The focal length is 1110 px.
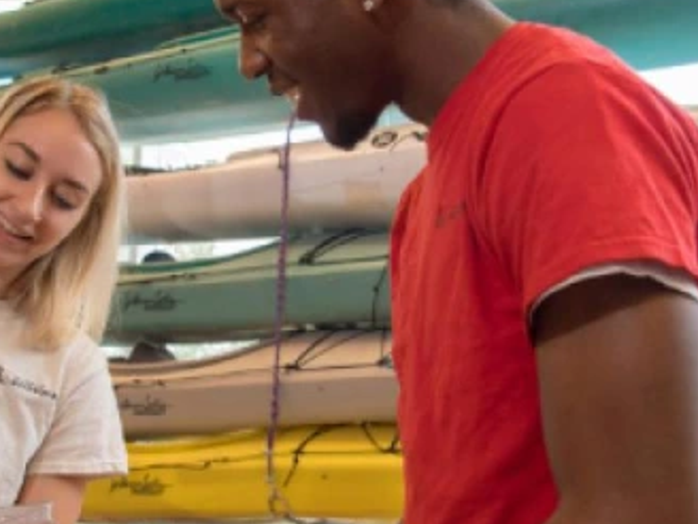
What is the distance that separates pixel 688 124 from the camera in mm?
568

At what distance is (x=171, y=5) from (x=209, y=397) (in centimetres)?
87

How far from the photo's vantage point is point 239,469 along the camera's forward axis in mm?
2063

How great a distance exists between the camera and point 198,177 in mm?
2329

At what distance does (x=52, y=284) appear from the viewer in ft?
4.31

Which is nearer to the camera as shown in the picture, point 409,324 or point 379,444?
point 409,324

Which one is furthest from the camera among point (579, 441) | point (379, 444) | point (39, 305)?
point (379, 444)

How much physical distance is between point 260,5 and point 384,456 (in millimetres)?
1322

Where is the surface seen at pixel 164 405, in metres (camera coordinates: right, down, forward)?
(-0.37, 0.29, 2.23)

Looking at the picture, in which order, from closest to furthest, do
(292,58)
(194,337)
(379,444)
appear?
(292,58), (379,444), (194,337)

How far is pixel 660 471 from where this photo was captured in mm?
473

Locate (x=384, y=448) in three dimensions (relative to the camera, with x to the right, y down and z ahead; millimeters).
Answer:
(61, 326, 1943)

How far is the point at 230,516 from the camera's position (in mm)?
2099

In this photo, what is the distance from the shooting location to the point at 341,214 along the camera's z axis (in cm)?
218

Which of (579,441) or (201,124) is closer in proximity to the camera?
(579,441)

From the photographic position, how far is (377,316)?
6.71 ft

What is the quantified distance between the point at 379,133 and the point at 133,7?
0.71 metres

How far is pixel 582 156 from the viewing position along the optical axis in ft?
1.65

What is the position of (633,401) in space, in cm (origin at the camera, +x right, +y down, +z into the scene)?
(12, 6, 47)

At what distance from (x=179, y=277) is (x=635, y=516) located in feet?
6.33

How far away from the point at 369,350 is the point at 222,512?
43 centimetres

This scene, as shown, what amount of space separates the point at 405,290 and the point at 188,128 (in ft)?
5.88

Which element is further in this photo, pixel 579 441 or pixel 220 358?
pixel 220 358
